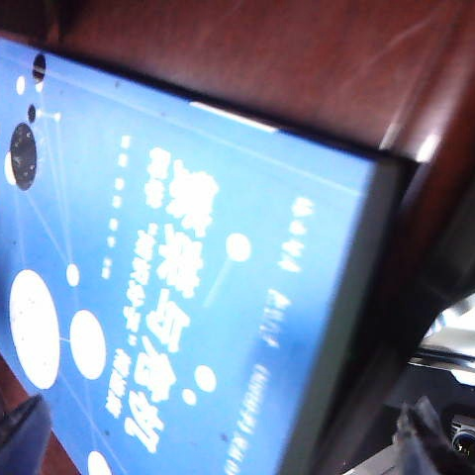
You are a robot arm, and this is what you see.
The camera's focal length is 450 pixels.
**Looking down from my wrist, is the blue cover at (160, 277) off to my left? Reply YES or NO.**
YES

**How deep is the blue cover at (160, 277) relative to the fingertips, in the gripper's pointing direction? Report lengths in m.**
0.060 meters

